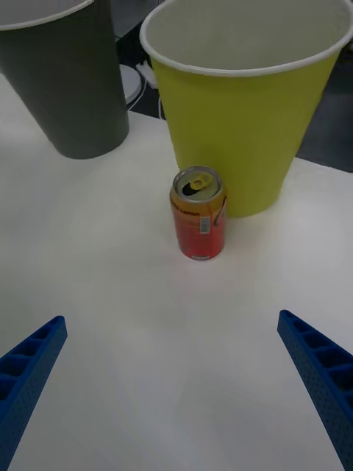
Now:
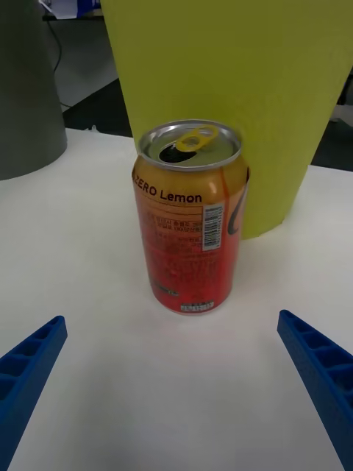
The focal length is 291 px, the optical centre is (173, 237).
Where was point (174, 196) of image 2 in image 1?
[187, 212]
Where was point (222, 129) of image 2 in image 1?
[213, 177]
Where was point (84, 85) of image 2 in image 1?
[137, 12]
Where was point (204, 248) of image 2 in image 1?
[201, 232]
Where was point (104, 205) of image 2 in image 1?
[154, 185]
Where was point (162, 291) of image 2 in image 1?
[182, 247]
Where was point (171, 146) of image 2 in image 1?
[188, 184]
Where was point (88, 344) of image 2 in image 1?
[144, 270]
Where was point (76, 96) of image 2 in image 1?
[130, 26]
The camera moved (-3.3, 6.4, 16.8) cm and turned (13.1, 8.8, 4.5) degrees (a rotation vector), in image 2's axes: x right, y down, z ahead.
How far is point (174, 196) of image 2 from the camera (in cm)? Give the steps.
In image 1: (187, 212)
Lens distortion: small
Without the rotation = (187, 212) rotated by (-13.1, -8.8, -4.5) degrees = (143, 280)
Shift in y = 280 - 196 = 84 px
Pixels from centre = 280 - 237 = 43 px
Depth = (focal length × move down - pixels from centre × move ahead) / shift = (291 × 6.4 - 43 × 16.8) / 84 = (1862.4 - 722.4) / 84 = 1140 / 84 = 13.6 cm
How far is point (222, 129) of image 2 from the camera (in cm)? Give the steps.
In image 1: (213, 177)
Lens distortion: small
Without the rotation = (213, 177) rotated by (-13.1, -8.8, -4.5) degrees = (165, 244)
Shift in y = 244 - 129 = 115 px
Pixels from centre = 244 - 237 = 7 px
Depth = (focal length × move down - pixels from centre × move ahead) / shift = (291 × 6.4 - 7 × 16.8) / 115 = (1862.4 - 117.6) / 115 = 1744.8 / 115 = 15.2 cm
